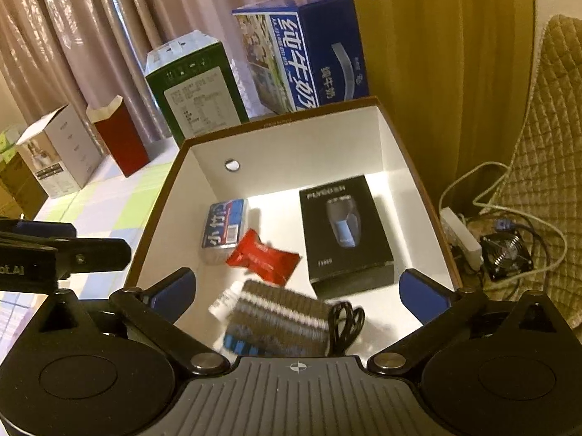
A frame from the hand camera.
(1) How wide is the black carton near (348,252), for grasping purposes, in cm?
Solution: 7.8 cm
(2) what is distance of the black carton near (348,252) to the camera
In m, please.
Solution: 0.289 m or so.
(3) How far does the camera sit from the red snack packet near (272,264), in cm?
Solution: The red snack packet near (272,264) sits about 32.7 cm away.
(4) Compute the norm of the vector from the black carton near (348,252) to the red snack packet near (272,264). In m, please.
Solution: Straight line: 0.086 m.
